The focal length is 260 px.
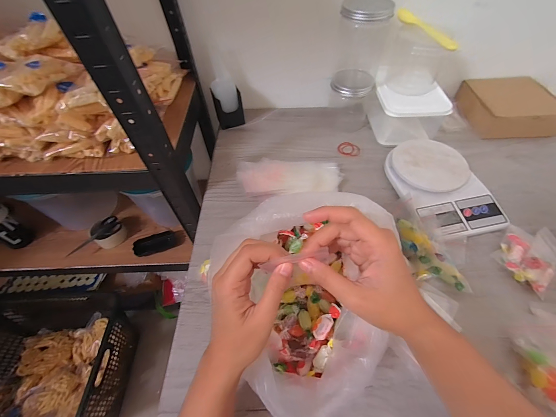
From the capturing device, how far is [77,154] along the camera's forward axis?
1.438 ft

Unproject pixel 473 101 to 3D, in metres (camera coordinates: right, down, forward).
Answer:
(0.449, -0.246, 0.601)

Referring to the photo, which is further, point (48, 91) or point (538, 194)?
point (538, 194)

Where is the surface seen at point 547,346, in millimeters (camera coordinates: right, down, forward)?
(327, 167, 318)

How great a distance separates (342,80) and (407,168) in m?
0.226

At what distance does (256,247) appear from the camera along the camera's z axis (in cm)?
21.4

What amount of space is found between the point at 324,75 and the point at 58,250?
894mm

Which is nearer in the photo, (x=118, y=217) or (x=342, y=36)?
(x=342, y=36)

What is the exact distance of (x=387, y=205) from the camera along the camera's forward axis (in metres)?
0.469

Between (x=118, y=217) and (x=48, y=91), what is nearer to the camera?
(x=48, y=91)

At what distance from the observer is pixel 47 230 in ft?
2.662

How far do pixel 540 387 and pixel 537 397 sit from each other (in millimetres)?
13

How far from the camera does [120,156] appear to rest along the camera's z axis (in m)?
0.448

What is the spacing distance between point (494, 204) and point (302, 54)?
48.8 centimetres

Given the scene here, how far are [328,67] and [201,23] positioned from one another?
0.938ft

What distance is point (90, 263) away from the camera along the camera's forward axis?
73.1 cm

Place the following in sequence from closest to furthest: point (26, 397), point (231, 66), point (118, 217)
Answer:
point (231, 66)
point (118, 217)
point (26, 397)

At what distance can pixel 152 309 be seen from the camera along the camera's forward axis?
1.053 meters

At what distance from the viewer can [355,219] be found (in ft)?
0.658

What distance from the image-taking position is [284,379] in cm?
28.2

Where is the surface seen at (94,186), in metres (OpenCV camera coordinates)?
(-0.567, -0.069, 0.805)

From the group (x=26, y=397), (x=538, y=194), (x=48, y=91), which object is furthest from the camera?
(x=26, y=397)

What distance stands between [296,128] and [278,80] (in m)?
0.125
